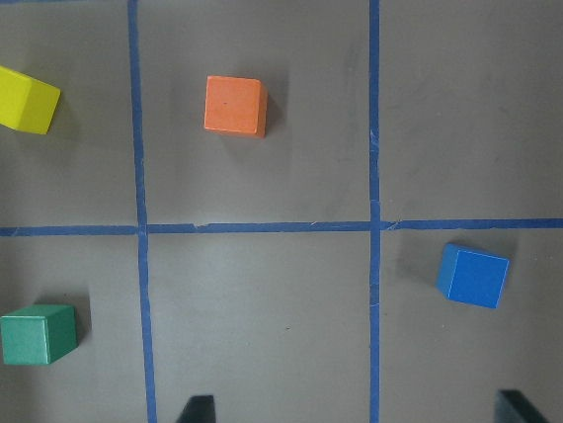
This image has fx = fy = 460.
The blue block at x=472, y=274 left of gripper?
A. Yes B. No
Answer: B
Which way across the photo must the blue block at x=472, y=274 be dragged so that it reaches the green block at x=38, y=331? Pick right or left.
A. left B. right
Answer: A
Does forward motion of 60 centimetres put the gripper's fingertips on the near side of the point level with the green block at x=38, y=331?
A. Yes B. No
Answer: B
